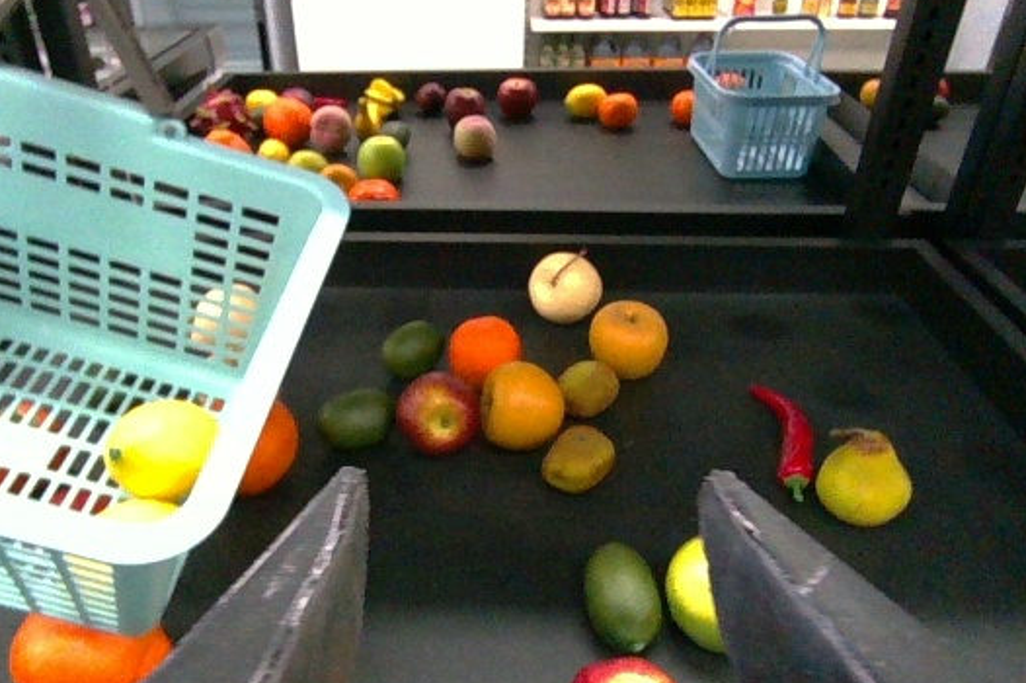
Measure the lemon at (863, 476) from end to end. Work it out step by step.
Actual size ~ 8.6 cm
Endpoints: (863, 428), (863, 527)
Size in pixels = 527 - 428 = 99 px
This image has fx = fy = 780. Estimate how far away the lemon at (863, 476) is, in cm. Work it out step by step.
Depth = focal length * actual size / size in pixels = 780 * 8.6 / 99 = 67.8 cm
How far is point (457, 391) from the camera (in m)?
0.743
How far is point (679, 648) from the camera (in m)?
0.574
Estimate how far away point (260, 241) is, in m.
0.536
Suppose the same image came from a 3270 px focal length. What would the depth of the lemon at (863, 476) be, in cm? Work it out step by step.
Depth = focal length * actual size / size in pixels = 3270 * 8.6 / 99 = 284.1 cm
